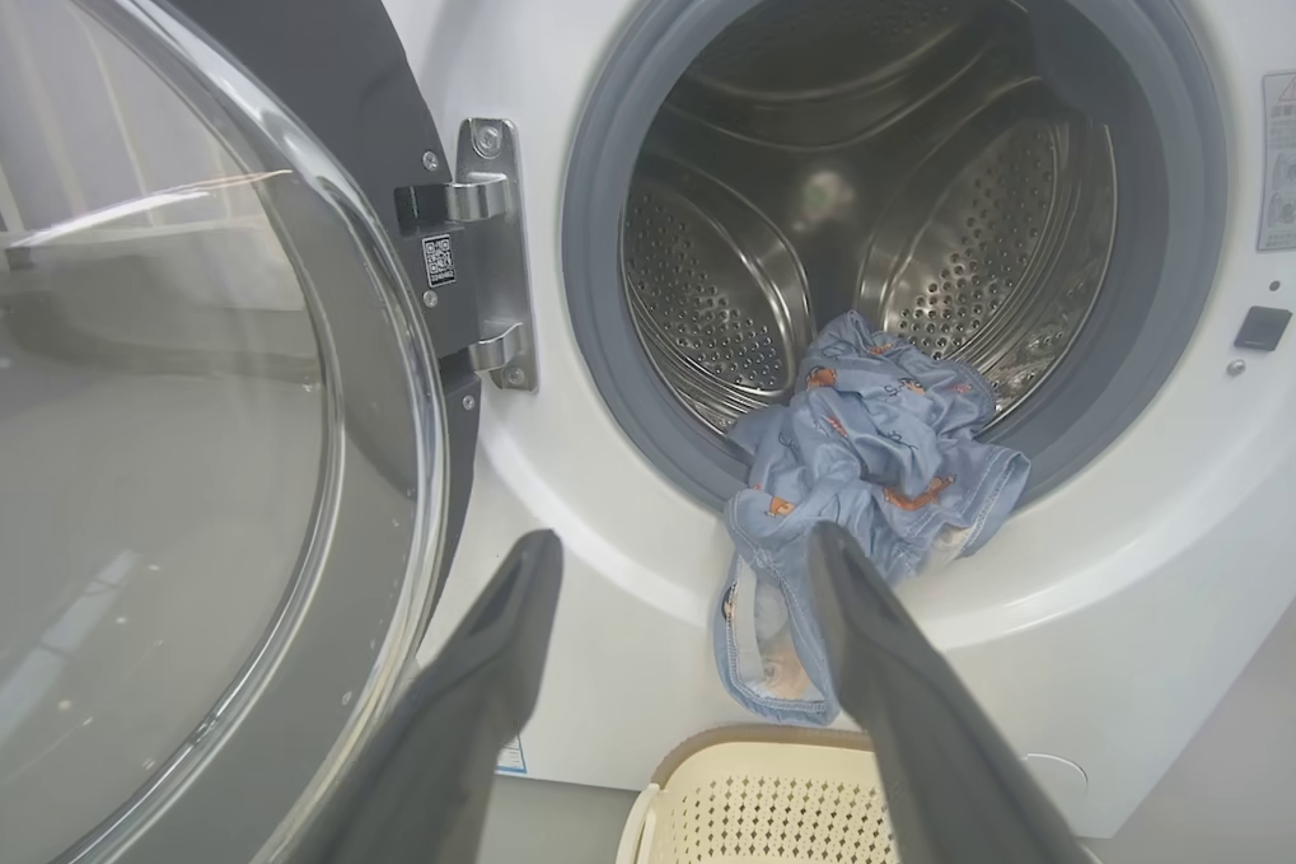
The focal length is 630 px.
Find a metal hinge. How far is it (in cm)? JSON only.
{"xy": [483, 192], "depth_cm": 30.0}
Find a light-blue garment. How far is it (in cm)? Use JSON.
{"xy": [874, 462], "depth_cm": 38.2}
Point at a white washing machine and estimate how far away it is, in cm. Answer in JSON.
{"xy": [597, 265], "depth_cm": 33.4}
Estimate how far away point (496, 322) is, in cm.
34.8
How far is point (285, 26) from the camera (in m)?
0.198
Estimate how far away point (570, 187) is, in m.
0.317
